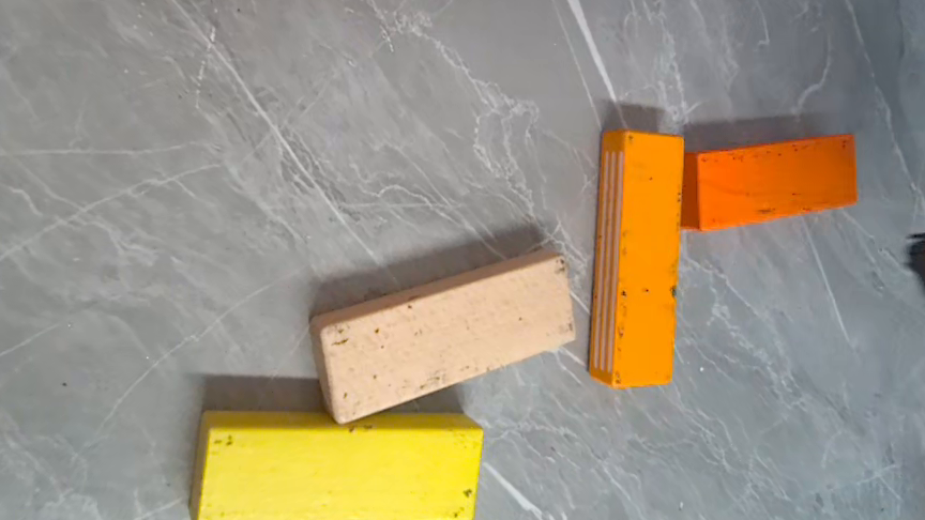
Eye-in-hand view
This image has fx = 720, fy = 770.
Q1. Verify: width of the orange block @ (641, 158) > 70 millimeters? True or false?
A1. False.

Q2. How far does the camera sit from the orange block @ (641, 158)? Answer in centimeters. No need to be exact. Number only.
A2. 26

